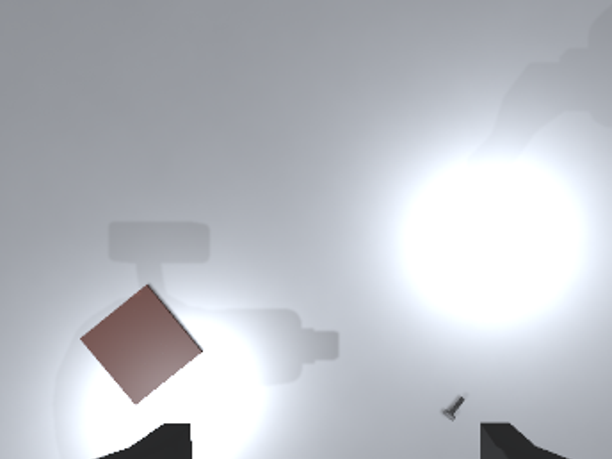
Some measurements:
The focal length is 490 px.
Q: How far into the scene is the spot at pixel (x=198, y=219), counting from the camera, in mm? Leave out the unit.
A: 378
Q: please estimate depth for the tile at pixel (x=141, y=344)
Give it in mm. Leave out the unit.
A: 377
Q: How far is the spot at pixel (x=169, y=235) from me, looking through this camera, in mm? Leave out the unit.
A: 380
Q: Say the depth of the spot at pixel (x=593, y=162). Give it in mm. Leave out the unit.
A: 346
